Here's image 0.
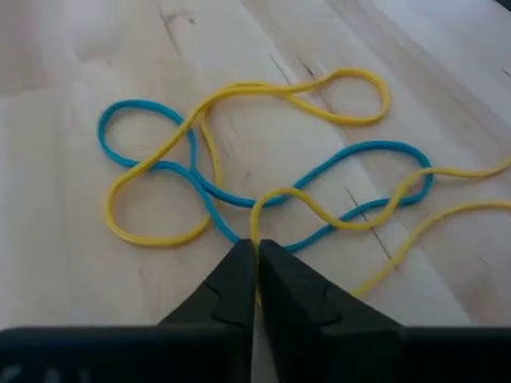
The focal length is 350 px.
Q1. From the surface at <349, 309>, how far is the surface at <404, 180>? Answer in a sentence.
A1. The surface at <349, 309> and the surface at <404, 180> are 8.4 cm apart.

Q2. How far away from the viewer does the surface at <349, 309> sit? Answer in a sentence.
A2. In camera coordinates, the surface at <349, 309> has a depth of 6.5 cm.

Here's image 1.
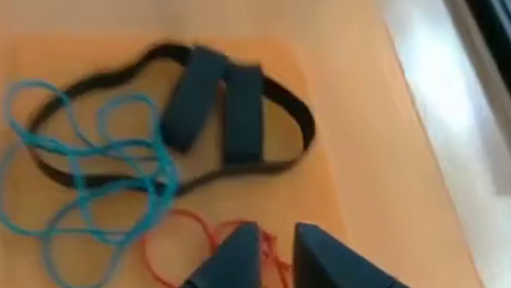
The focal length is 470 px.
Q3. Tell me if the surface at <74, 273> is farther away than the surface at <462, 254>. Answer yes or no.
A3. No

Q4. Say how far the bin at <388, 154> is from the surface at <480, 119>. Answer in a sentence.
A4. The vector from the bin at <388, 154> to the surface at <480, 119> has a length of 8.4 cm.

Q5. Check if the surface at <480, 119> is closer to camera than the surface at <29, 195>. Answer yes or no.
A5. No

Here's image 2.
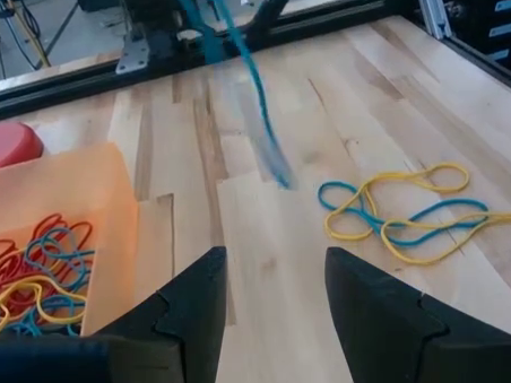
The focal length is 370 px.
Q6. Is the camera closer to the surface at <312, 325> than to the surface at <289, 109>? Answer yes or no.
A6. Yes

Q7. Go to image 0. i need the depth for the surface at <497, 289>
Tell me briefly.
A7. The depth of the surface at <497, 289> is 11.7 cm.

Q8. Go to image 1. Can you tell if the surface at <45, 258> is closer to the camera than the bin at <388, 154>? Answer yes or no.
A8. Yes

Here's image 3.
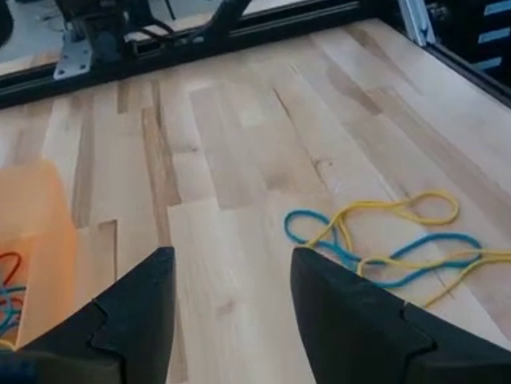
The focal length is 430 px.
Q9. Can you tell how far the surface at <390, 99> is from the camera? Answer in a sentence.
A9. The distance between the camera and the surface at <390, 99> comes out to 45.0 cm.

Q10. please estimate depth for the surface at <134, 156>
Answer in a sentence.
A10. The camera sees the surface at <134, 156> at a depth of 42.4 cm.

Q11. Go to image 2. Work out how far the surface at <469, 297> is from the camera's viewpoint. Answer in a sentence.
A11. The z-distance from the camera to the surface at <469, 297> is 23.5 cm.

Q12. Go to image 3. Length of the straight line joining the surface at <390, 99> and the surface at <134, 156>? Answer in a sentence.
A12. The distance from the surface at <390, 99> to the surface at <134, 156> is 26.2 cm.

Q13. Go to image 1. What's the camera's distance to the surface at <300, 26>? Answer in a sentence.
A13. As far as I can tell, the surface at <300, 26> is 30.6 cm from the camera.

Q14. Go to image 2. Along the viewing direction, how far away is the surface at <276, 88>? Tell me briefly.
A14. The surface at <276, 88> is at a depth of 47.3 cm.

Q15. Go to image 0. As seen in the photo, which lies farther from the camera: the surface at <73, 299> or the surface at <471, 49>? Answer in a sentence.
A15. Checking the surface at <73, 299> against the surface at <471, 49>, the farther from the camera turns out to be the surface at <471, 49>.

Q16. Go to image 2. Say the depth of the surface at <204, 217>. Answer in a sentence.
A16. The surface at <204, 217> appears at a camera distance of 33.0 cm.

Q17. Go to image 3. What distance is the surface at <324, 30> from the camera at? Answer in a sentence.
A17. The range from the camera to the surface at <324, 30> is 59.6 cm.

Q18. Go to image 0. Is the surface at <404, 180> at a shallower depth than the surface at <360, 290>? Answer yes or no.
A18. No

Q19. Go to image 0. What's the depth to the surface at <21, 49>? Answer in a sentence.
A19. The distance between the camera and the surface at <21, 49> comes out to 14.9 cm.

